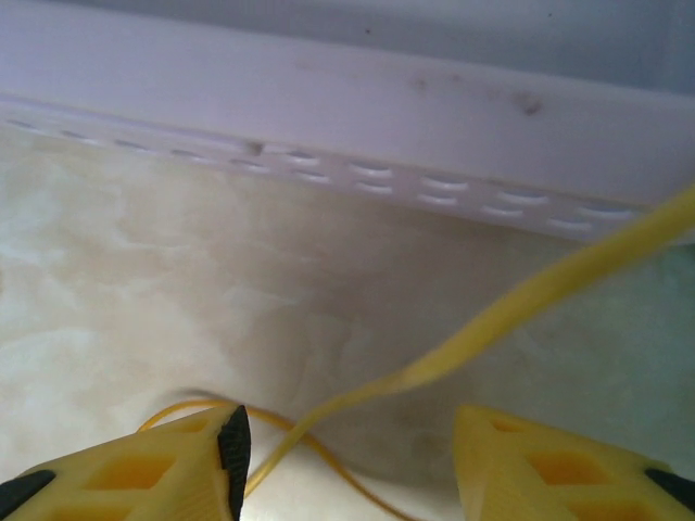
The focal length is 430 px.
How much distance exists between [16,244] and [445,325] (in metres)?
0.131

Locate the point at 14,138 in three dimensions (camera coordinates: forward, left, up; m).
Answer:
(0.134, 0.105, 0.040)

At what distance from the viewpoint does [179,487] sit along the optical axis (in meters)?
0.061

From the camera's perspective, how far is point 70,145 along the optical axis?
13.2 centimetres

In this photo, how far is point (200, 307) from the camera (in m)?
0.123

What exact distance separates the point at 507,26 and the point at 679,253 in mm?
78

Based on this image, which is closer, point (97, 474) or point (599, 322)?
point (97, 474)

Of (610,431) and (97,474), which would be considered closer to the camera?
(97,474)

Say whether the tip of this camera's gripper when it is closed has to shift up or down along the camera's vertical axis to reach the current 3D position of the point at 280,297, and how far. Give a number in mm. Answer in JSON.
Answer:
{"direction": "up", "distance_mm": 26}

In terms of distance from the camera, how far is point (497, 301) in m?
0.115

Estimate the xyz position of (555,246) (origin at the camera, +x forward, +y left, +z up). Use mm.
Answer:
(116, -56, 5)

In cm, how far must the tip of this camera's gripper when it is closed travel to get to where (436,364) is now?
3.3

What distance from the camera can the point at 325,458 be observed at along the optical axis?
0.379ft

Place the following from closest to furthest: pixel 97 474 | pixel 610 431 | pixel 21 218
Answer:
pixel 97 474, pixel 610 431, pixel 21 218

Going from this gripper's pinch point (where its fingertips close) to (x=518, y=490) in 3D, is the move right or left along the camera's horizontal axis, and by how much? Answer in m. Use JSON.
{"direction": "right", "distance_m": 0.023}

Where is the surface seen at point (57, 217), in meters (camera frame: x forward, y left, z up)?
(0.130, 0.089, 0.015)

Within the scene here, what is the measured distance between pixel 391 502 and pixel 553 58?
12.9 cm

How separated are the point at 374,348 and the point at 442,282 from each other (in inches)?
1.03

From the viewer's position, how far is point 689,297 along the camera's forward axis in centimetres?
11.1

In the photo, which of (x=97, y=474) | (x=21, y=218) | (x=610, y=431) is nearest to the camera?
(x=97, y=474)

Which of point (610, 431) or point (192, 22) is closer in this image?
point (610, 431)

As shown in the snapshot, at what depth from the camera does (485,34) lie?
0.121 meters

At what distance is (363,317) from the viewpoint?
0.118 meters

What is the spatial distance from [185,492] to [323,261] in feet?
0.230

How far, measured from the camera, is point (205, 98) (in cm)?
4.1

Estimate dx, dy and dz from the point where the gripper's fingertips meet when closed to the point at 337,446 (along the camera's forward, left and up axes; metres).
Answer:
(0.022, 0.004, -0.014)
